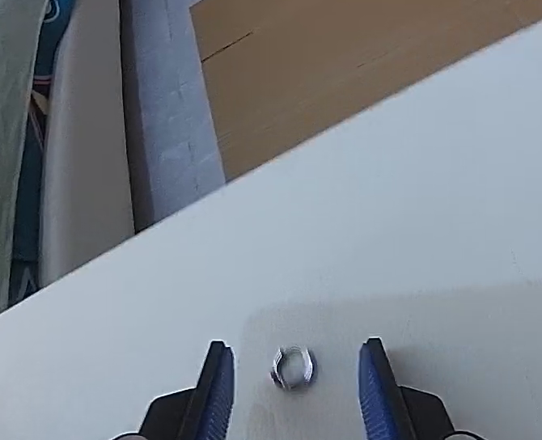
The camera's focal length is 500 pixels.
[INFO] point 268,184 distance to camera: 16.9 centimeters
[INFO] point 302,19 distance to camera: 91.6 centimeters
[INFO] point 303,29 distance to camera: 90.0 centimeters
